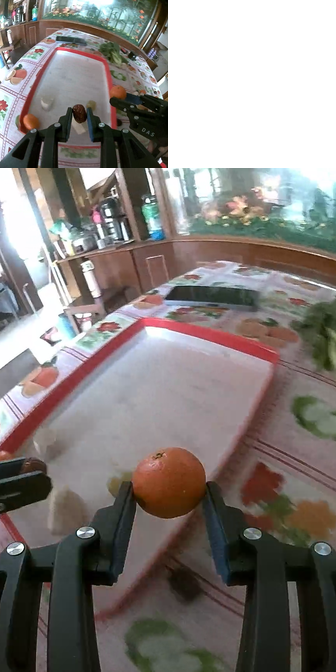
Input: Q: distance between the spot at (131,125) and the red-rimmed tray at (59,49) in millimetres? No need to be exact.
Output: 312
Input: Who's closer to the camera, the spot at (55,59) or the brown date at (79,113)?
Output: brown date at (79,113)
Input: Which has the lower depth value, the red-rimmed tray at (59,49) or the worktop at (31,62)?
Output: worktop
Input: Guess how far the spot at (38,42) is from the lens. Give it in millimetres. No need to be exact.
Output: 1118
